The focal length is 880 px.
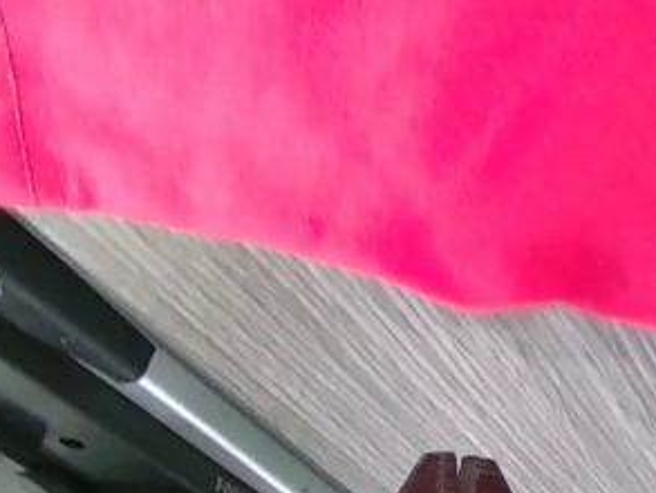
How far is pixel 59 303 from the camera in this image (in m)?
0.185

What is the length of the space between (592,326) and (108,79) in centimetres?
8.8

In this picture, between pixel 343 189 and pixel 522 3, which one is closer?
pixel 522 3

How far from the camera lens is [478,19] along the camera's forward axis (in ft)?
0.355

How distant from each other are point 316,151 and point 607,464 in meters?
0.110

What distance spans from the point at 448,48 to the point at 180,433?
146mm

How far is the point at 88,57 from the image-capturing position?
0.127 m

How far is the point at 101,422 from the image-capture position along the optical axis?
8.72 inches

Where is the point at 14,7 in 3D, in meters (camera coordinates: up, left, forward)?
(0.030, 0.039, 0.124)

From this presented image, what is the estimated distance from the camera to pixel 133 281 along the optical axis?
0.586ft

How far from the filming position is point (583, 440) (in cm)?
18.6

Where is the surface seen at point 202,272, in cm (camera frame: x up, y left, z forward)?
(-0.5, 2.3, 17.1)

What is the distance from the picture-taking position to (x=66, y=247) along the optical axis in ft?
0.575

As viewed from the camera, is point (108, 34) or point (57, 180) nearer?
point (108, 34)

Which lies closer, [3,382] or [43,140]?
[43,140]

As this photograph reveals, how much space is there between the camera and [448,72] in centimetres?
11.5

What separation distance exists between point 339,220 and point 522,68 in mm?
42

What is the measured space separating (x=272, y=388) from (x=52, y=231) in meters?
0.058

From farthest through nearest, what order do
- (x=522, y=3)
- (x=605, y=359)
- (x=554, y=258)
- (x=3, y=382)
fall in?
(x=3, y=382)
(x=605, y=359)
(x=554, y=258)
(x=522, y=3)

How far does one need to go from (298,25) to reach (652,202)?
53 mm

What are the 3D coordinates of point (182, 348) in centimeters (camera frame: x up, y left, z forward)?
(-2.2, 3.1, 19.5)

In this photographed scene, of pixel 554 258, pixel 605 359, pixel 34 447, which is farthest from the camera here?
pixel 34 447

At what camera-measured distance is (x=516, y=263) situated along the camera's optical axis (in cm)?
13.4
